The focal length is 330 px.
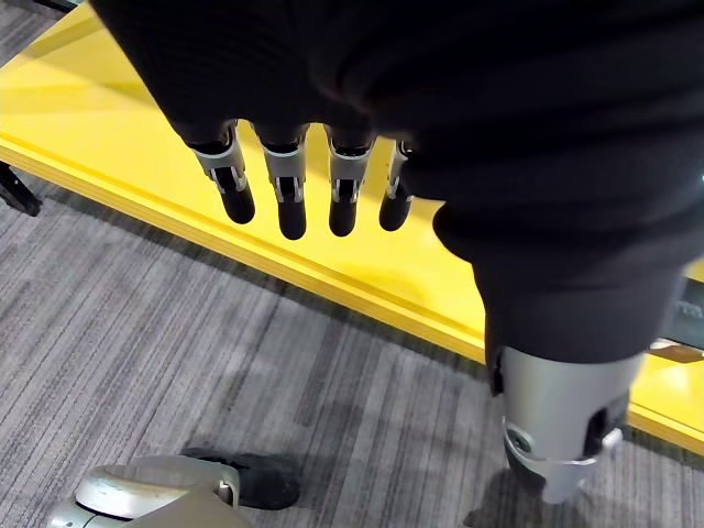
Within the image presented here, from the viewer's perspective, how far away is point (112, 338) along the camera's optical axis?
1.727 ft

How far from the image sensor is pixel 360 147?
0.414 feet

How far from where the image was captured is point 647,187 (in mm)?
65

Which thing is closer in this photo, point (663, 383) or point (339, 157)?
point (339, 157)

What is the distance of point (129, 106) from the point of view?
1.377 feet

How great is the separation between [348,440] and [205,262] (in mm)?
392

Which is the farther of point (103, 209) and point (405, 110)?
point (103, 209)

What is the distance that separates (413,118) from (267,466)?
0.560 metres

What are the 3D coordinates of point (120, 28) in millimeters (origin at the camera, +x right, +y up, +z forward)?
(-44, 47, 62)

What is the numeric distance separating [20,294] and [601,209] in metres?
0.741

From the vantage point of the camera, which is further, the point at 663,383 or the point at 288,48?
the point at 663,383

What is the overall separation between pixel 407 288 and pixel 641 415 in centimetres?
34.0

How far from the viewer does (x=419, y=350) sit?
61.4cm

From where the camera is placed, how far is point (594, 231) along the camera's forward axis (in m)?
0.072

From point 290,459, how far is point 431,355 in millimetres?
294

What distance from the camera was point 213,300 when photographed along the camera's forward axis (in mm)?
573

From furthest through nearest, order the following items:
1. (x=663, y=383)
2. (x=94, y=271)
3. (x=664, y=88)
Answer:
(x=94, y=271), (x=663, y=383), (x=664, y=88)

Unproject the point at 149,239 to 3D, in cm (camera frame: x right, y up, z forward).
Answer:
(-36.6, 6.7, 59.1)

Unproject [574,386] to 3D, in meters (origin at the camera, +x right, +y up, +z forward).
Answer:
(0.079, -0.039, 0.117)

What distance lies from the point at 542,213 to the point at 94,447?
2.055 feet

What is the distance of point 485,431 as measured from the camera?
0.583 metres

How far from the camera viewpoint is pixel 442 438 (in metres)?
0.565

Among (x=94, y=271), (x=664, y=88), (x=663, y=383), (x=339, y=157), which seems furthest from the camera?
(x=94, y=271)
